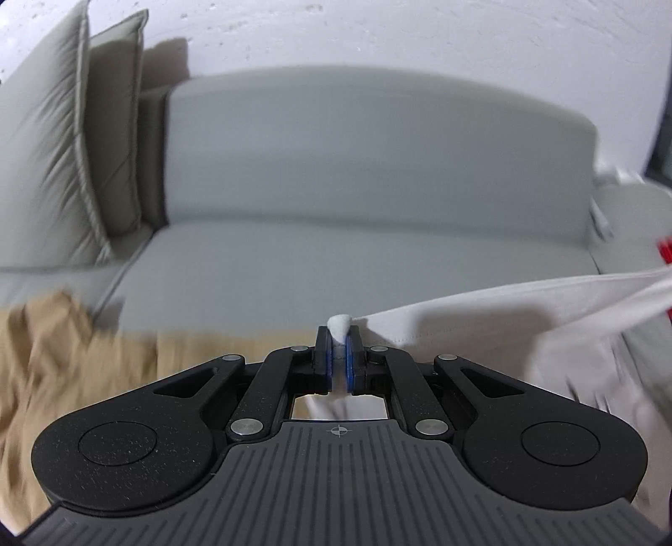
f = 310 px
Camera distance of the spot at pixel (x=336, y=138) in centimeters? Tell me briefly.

The depth of the spot at pixel (x=336, y=138) is 48.3 cm.

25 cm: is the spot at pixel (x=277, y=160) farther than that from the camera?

Yes

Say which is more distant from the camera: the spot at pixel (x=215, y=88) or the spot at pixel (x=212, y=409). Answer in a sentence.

Depth comparison of the spot at pixel (x=215, y=88) and the spot at pixel (x=212, y=409): the farther is the spot at pixel (x=215, y=88).

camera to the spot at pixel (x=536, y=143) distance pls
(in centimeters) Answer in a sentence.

The z-distance from the camera to the spot at pixel (x=536, y=143) is 45.2 cm.

